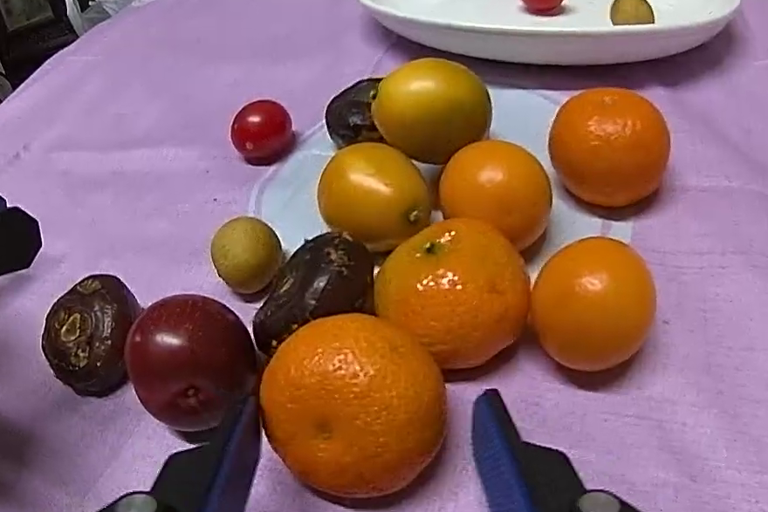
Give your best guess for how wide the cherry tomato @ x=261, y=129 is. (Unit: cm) Somewhere near 3.0cm.
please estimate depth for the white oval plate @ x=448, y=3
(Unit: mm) The depth is 340mm.
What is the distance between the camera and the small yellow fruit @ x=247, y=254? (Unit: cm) About 17.7cm.
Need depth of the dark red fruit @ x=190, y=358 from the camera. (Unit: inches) Looks like 5.2in.
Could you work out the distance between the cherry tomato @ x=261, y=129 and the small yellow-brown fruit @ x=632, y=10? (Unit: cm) About 20.5cm.
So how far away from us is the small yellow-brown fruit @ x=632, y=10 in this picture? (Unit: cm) Depth: 24.1cm.
